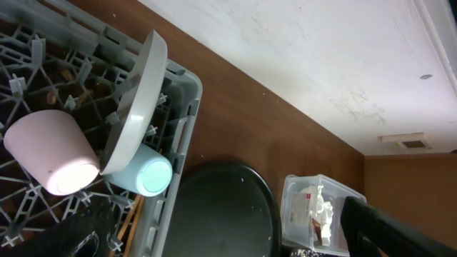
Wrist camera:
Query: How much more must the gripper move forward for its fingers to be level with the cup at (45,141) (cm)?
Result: 14.8
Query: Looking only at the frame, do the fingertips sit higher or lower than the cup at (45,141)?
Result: lower
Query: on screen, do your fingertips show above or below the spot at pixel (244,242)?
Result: above
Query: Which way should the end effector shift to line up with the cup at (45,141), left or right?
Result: left
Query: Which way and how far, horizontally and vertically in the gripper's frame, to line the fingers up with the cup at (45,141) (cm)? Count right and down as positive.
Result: -20.1, 5.1
